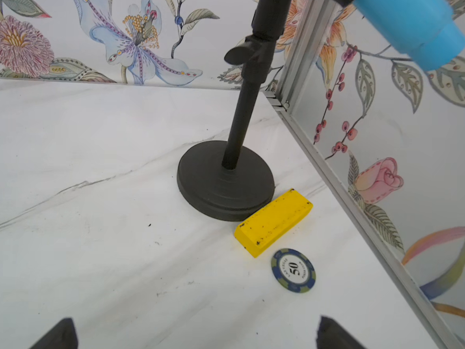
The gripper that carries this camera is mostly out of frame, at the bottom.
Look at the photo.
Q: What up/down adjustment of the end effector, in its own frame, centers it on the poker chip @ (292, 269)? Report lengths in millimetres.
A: Down: 83 mm
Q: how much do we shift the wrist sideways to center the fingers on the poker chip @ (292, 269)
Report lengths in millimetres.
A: Right: 88 mm
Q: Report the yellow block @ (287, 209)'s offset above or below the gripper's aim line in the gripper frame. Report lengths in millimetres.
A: Down: 54 mm
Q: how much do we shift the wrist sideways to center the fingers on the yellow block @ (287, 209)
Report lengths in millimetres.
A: Right: 93 mm
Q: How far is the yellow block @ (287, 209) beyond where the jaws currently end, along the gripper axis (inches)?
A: 6.9 in
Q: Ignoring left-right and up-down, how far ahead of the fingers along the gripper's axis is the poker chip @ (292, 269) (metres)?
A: 0.125 m
